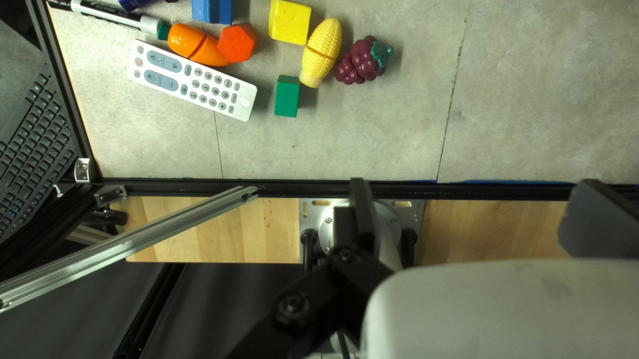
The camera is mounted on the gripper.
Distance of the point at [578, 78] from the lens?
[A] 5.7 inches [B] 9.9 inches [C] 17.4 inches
C
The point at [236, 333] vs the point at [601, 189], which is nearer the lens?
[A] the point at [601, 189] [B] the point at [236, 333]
A
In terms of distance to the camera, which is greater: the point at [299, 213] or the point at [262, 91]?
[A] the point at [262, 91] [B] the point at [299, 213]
B
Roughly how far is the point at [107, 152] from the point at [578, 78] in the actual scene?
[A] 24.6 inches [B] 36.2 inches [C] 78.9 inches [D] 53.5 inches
A
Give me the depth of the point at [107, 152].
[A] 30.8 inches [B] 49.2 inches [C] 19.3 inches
C
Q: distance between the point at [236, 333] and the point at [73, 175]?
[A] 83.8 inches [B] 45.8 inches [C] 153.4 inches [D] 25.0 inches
D
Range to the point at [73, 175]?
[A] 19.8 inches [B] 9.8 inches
A
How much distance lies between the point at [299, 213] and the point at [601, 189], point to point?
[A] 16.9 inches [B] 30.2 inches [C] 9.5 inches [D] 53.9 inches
A
